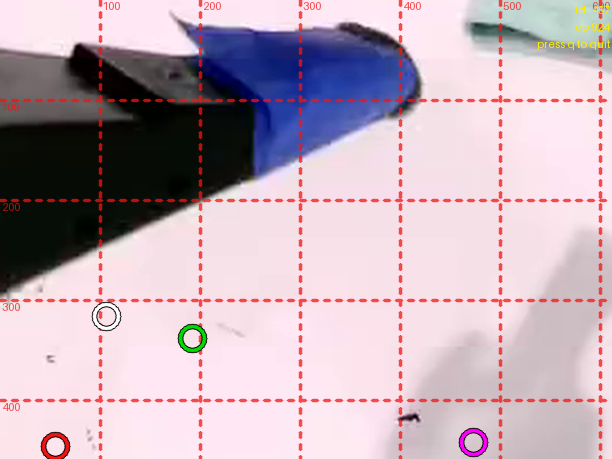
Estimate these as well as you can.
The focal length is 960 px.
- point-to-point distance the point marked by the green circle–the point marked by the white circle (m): 0.035
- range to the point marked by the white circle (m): 0.272
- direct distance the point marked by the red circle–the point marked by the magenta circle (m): 0.127
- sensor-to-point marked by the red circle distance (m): 0.273
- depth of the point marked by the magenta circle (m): 0.184
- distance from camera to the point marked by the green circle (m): 0.246
